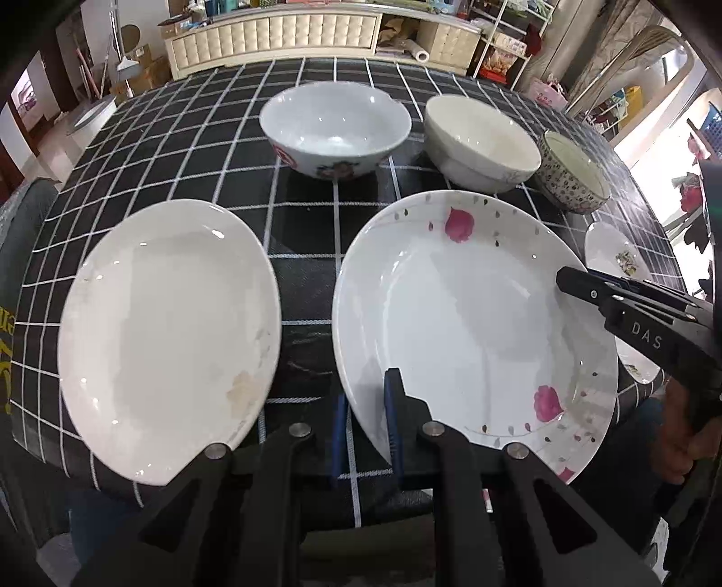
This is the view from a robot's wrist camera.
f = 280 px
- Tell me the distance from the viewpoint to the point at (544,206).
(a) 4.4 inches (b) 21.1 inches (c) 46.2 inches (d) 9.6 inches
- d
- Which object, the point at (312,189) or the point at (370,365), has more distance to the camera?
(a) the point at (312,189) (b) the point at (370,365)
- a
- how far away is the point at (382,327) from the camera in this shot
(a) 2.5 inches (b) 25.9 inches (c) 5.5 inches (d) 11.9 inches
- c
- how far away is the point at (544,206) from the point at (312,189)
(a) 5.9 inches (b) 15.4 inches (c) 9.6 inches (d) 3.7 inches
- c
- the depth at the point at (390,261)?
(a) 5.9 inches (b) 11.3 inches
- a
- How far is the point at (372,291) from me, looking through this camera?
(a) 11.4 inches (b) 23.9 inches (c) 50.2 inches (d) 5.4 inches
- d
